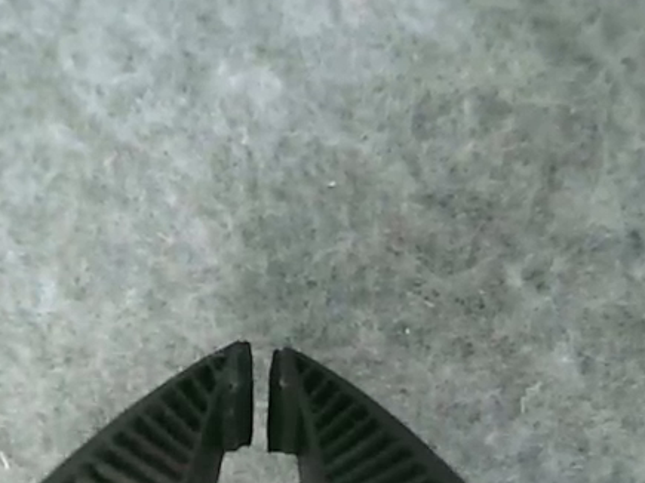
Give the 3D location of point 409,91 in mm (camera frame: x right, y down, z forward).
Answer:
(16, -28, 124)

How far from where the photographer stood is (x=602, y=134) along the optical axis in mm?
127

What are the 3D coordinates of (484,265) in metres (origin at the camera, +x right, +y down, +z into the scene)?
(0.031, 0.005, 0.130)

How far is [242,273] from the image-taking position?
0.421 ft

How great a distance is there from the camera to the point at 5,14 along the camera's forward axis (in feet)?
0.385

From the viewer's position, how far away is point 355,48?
122mm

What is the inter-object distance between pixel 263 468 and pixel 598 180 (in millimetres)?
87

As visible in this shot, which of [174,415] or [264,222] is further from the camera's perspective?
[264,222]

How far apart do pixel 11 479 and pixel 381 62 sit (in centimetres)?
11.0

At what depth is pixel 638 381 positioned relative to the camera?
13.7cm

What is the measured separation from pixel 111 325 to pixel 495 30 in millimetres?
91

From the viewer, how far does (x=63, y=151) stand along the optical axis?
0.401 ft

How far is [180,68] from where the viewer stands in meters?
0.121

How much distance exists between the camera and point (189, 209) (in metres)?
0.126

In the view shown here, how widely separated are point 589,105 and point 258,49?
62mm

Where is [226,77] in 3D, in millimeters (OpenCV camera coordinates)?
(-17, -30, 122)

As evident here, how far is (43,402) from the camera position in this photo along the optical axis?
131 millimetres

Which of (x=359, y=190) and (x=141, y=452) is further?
(x=359, y=190)

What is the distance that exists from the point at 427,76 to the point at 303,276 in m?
0.044

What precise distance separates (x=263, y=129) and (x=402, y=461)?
0.063 metres
